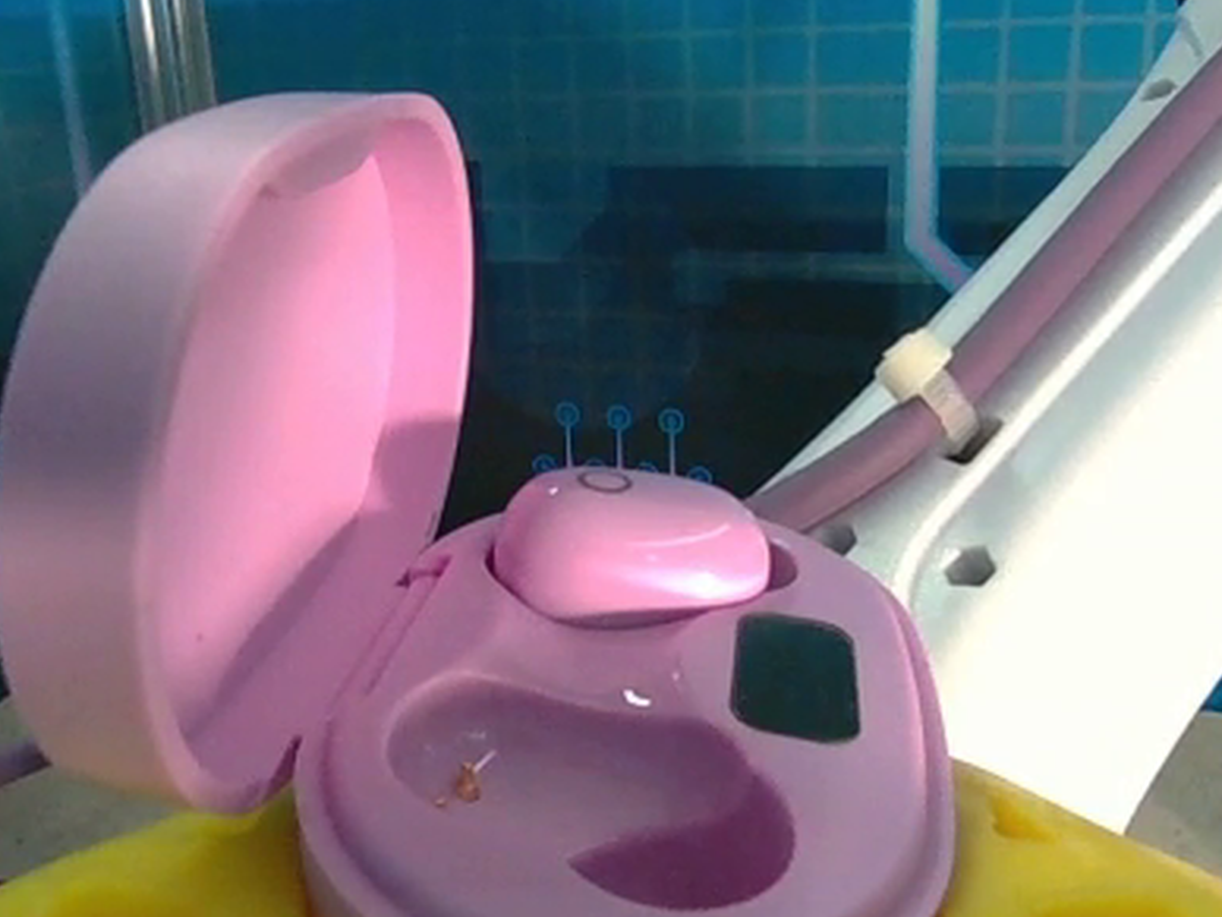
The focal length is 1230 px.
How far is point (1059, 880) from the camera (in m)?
0.072
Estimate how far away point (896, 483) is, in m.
0.164
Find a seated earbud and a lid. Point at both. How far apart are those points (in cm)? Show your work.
Seated earbud: pixel (596, 546), depth ≈ 8.5 cm
Lid: pixel (240, 357), depth ≈ 8.0 cm
Offset across the image ≈ 2.7 cm
Depth offset = 8.5 - 8.0 = 0.5 cm
Straight-line distance = √(offset across the image² + depth offset²) = √(2.7² + 0.5²) = 2.7 cm
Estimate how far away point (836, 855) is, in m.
0.065
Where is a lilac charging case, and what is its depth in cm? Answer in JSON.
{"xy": [625, 899], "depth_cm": 6.1}
